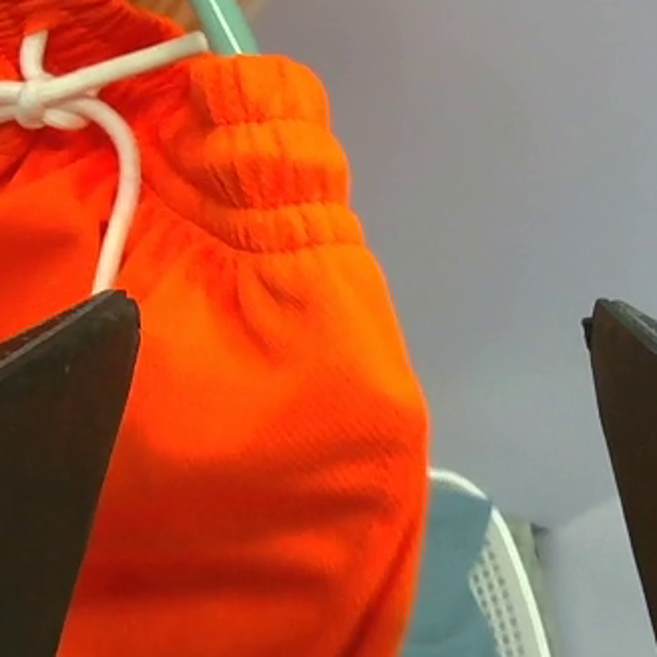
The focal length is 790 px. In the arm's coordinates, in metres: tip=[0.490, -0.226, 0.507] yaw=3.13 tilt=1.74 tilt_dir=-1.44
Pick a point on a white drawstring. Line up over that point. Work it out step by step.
White drawstring: pixel (43, 99)
Where the gripper would land: (249, 415)
Gap right in the picture: about -0.071 m
Gap up in the picture: about 0.077 m
Picture right, in the arm's axes = (cos(yaw), sin(yaw)) = (cos(3.13), sin(3.13)) = (-1.000, 0.012)
Picture up, in the arm's axes = (-sin(yaw), cos(yaw)) = (-0.012, -1.000)
Move = gap right * picture right + gap up * picture up = -0.071 * (-1.000, 0.012) + 0.077 * (-0.012, -1.000) = (0.070, -0.078) m
New position = tip + move = (0.490, -0.226) + (0.070, -0.078) = (0.560, -0.304) m
Length of the move = sqrt(0.070^2 + (-0.078)^2) = 0.105 m
Lined up to begin with (within 0.02 m)? 0.105 >= 0.02, so no
